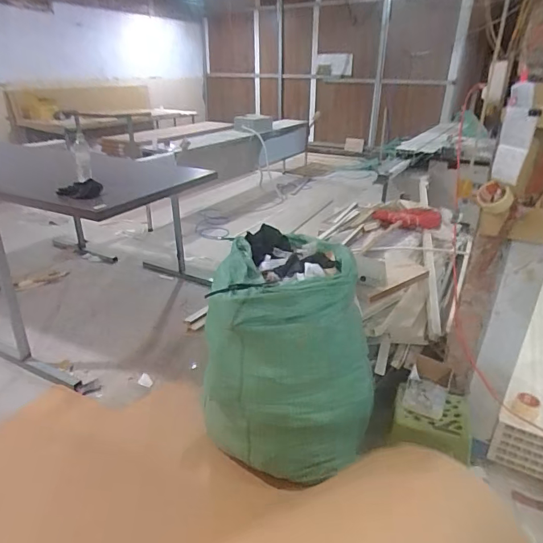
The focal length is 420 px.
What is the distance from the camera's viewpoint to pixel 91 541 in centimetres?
147.6

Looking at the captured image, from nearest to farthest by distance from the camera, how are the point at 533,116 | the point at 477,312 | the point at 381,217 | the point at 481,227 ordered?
the point at 533,116, the point at 481,227, the point at 477,312, the point at 381,217

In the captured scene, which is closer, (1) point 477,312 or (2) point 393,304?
(1) point 477,312

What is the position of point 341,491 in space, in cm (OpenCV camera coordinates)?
(18.8, 58.8, 113.5)

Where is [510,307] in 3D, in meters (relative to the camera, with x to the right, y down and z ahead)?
(0.799, 0.121, 1.419)

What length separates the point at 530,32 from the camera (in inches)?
42.24

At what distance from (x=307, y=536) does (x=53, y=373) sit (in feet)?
4.861

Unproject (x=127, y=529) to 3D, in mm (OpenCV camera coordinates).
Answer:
(-505, 906, 1492)

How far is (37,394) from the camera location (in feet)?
6.392

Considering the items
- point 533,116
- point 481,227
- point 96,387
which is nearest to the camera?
point 533,116

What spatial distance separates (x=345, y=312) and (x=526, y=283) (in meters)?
0.585

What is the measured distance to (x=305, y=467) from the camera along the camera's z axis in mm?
1524

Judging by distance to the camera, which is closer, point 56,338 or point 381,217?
point 56,338

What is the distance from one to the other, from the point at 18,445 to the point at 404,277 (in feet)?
6.064

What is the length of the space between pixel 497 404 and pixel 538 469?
0.275 meters

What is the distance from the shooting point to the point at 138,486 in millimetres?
1630

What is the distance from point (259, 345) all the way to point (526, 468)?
1124mm

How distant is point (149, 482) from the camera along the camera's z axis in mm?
1633

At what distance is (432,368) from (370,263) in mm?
668

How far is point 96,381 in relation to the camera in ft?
6.582

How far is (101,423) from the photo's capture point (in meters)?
1.855

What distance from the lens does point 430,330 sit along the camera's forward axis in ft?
6.207
